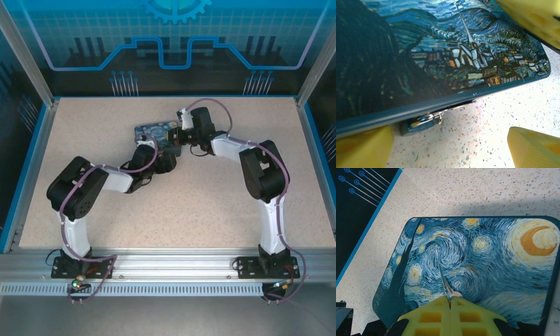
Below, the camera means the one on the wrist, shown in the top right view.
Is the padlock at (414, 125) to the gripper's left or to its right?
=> left
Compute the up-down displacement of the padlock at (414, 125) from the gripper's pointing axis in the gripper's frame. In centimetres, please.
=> 0.7 cm up
